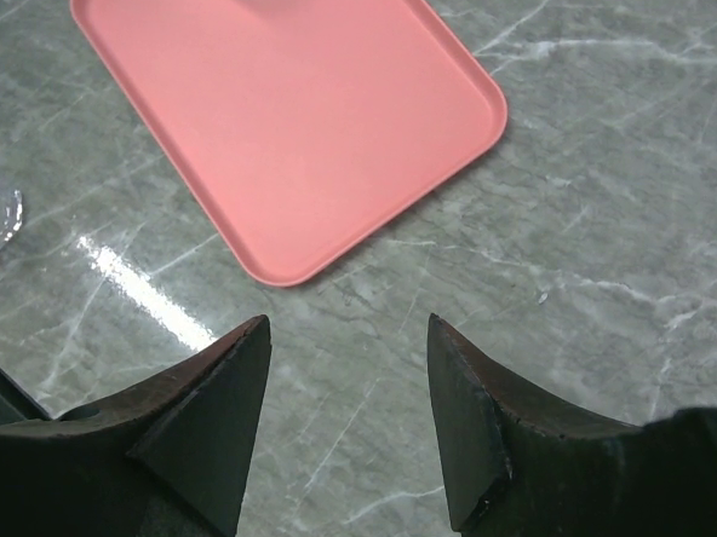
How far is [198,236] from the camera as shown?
34.9 centimetres

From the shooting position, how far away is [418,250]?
13.19 inches

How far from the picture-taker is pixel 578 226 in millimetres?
329

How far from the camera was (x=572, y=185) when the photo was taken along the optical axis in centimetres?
33.4

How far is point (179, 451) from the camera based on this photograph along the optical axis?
0.08 metres

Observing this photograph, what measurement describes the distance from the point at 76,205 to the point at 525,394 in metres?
0.37

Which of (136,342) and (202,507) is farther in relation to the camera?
(136,342)

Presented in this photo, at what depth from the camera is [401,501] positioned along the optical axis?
0.31 meters

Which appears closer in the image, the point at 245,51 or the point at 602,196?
the point at 602,196

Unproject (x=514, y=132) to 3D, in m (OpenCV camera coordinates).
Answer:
(0.113, -0.099, 0.343)

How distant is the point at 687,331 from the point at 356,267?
0.23 metres

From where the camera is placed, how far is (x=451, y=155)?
1.114ft

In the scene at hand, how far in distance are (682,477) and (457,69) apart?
0.36m

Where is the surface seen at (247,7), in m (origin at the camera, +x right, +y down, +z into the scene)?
(-0.087, -0.204, 0.371)

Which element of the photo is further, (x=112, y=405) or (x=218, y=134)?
(x=218, y=134)

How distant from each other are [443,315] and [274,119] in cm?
19.0

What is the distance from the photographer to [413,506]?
0.31 m

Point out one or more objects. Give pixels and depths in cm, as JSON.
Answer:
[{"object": "tray", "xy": [293, 115], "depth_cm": 35.4}]
